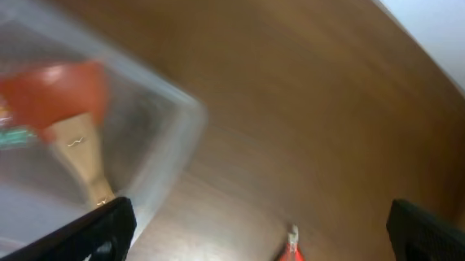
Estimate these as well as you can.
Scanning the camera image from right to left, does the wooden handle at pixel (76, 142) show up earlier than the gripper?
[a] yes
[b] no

[b]

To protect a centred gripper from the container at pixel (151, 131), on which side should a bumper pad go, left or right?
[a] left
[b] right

[a]

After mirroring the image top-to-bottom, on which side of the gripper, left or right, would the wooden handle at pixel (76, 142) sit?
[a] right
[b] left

[b]

